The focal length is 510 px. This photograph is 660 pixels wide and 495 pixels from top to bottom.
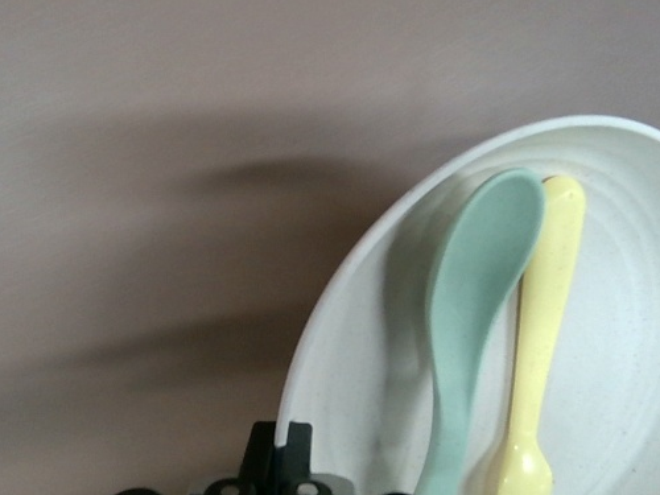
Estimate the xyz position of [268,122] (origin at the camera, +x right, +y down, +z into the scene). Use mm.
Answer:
(-27, -54, 223)

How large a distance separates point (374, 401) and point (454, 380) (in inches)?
1.09

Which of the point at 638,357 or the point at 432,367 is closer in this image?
the point at 432,367

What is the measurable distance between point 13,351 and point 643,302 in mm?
252

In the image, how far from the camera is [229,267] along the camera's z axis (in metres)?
0.23

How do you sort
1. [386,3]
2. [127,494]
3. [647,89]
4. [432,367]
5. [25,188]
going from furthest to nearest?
1. [647,89]
2. [386,3]
3. [25,188]
4. [432,367]
5. [127,494]

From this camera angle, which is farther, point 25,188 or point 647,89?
point 647,89

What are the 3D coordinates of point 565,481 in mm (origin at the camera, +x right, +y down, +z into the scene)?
(98, 98, 210)

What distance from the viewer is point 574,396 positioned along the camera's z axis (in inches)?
8.06

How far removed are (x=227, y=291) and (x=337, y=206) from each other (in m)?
0.06

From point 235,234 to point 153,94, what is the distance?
0.07m

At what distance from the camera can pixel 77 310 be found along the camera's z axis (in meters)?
0.21

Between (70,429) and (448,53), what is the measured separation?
0.793 ft

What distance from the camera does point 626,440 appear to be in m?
0.21

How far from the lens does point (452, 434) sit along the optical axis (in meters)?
0.17

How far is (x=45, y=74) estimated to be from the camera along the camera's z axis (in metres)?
0.19

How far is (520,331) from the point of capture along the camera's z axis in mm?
186

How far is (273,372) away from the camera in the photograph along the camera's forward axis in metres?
0.24

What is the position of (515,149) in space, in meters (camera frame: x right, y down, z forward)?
(0.055, -0.029, 0.155)

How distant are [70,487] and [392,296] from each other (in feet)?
0.56

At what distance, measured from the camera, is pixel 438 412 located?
6.63 inches

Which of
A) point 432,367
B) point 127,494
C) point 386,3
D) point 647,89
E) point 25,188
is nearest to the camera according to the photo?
point 127,494

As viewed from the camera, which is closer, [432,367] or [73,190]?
[432,367]
